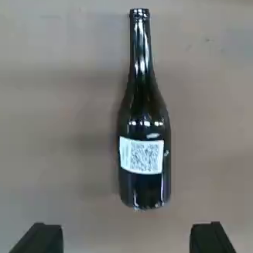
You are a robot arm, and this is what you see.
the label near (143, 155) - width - 6.4 cm
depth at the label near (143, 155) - 43.3 cm
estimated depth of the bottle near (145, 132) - 42.9 cm
